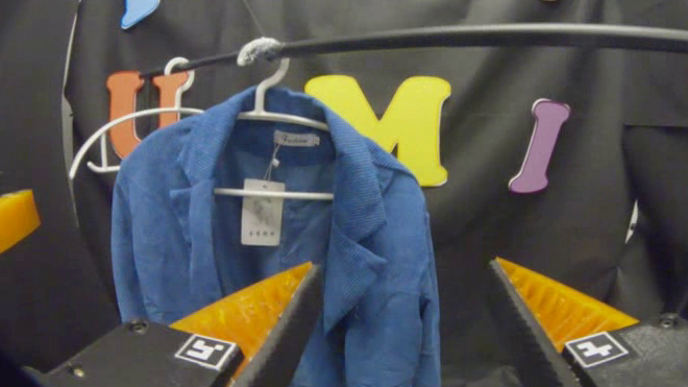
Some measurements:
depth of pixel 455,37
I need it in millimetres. around 215 millimetres
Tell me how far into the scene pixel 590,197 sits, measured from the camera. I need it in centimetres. around 76 centimetres
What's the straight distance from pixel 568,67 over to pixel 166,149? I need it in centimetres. around 96 centimetres
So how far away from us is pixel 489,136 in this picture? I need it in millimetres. around 770 millimetres
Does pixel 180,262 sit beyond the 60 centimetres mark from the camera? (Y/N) N
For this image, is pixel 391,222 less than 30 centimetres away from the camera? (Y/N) N
